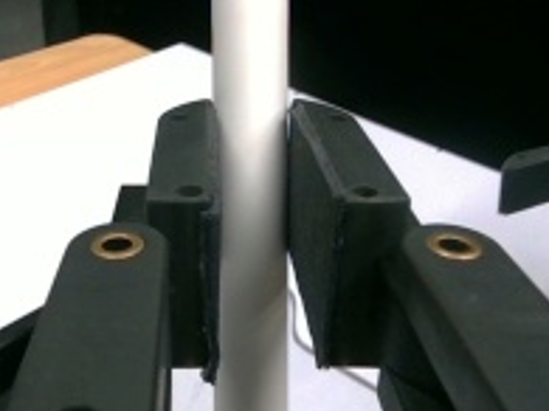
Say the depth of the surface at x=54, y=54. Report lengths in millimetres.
539 mm
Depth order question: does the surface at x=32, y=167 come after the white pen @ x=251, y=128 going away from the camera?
yes
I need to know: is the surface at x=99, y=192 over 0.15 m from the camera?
yes
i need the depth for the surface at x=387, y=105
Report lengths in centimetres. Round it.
85 cm
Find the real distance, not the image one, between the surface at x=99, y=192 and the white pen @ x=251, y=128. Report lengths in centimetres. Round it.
28 cm
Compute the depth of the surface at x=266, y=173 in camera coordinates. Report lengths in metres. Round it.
0.09 m
